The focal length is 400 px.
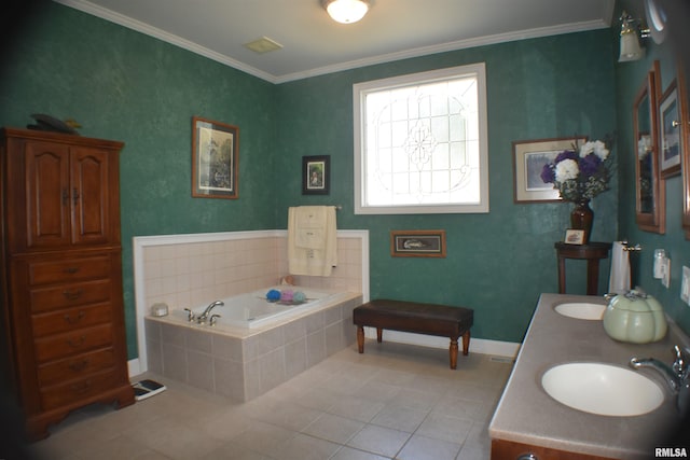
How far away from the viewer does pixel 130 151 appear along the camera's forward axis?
9.59ft

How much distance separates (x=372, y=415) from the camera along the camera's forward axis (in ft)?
7.70

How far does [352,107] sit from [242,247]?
169 centimetres

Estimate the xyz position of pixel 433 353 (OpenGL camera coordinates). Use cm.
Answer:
(74, -104, -338)

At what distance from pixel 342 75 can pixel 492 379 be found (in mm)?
2941

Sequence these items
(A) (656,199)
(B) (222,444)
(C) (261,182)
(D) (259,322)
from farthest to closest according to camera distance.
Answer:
(C) (261,182) > (D) (259,322) > (B) (222,444) > (A) (656,199)

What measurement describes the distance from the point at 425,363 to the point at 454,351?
0.28m

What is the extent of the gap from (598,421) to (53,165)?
256 centimetres

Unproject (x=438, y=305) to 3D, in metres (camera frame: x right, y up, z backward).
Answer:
(0.79, -0.64, -3.41)

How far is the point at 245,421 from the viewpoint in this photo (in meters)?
2.28

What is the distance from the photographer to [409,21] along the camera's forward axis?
2.98 metres

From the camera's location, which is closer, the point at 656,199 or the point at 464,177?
the point at 656,199

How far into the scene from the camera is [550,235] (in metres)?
3.10

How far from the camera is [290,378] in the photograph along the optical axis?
287 cm

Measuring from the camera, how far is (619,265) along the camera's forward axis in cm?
223

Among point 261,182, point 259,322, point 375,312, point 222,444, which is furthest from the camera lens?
point 261,182

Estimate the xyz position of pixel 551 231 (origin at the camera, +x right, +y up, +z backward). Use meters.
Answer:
(1.58, -0.01, -3.10)

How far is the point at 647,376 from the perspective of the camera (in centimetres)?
107

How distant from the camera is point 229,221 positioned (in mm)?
3717

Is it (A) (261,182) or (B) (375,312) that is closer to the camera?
(B) (375,312)

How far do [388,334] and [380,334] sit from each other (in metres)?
0.12

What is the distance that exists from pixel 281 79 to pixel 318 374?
2.94 m

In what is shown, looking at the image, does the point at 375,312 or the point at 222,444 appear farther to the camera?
the point at 375,312
